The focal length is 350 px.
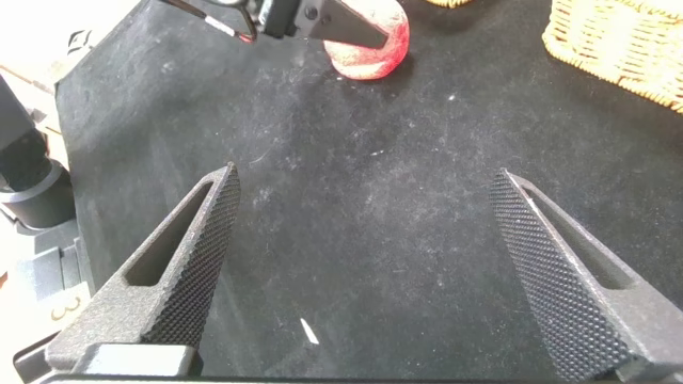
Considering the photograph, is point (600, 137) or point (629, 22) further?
point (600, 137)

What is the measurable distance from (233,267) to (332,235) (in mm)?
98

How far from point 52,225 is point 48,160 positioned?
0.313ft

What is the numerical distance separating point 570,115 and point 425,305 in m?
0.16

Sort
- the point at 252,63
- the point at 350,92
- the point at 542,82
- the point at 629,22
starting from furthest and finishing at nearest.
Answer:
the point at 252,63 > the point at 350,92 > the point at 542,82 > the point at 629,22

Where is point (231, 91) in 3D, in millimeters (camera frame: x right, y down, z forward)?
(-127, -123, 408)

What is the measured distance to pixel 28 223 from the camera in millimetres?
485

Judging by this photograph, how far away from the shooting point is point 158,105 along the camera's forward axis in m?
0.46

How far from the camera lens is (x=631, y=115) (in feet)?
0.71

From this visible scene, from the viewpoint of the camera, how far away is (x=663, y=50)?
19.0cm

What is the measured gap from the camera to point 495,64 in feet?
0.89

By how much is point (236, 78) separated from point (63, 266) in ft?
1.13

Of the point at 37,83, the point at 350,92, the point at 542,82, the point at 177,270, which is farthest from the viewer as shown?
the point at 37,83

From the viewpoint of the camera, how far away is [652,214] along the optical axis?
0.630ft

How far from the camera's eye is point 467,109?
0.27 m

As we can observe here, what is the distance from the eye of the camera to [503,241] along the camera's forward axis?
21.9 centimetres

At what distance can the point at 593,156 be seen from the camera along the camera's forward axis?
21.6cm

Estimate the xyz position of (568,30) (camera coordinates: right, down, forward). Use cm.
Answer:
(15.7, -11.3, 23.5)

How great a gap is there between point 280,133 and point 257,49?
143 millimetres

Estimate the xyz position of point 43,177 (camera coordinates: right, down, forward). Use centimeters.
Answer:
(-40.1, -2.4, 46.4)

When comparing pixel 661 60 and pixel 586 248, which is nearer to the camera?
pixel 586 248

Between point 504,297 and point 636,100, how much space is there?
15.1cm
